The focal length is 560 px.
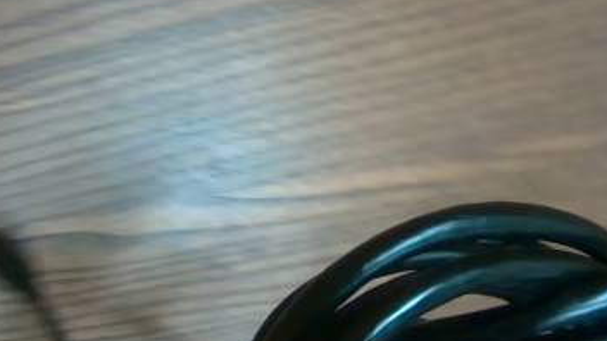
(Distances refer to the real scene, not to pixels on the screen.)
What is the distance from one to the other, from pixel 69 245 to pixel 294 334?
0.186 m

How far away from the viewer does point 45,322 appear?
22.6cm

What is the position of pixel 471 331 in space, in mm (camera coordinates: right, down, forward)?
(24, 23, 80)

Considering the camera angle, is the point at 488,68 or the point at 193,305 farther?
the point at 488,68

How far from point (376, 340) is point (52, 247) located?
19.5 cm

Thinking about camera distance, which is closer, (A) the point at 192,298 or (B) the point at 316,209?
(A) the point at 192,298

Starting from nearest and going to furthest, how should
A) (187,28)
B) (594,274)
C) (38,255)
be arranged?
(594,274) → (38,255) → (187,28)

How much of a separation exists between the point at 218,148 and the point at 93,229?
0.066 m

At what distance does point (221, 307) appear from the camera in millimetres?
250

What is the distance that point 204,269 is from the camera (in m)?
0.249

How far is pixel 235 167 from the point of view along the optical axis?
0.259 m

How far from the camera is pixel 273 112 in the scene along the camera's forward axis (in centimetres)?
26.7

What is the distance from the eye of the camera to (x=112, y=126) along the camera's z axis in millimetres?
244

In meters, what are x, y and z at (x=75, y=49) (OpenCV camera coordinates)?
(-0.100, -0.053, 0.243)

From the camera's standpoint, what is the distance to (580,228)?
8.2cm

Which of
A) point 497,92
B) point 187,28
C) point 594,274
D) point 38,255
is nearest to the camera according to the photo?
point 594,274

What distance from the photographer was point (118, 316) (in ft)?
0.773

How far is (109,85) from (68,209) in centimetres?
5.8

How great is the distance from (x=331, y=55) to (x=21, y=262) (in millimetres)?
171

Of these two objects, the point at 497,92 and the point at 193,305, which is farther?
the point at 497,92

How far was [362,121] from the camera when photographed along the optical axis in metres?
0.281

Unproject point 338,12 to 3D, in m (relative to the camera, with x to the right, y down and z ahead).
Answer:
(0.017, -0.077, 0.284)

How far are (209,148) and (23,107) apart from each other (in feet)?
0.267
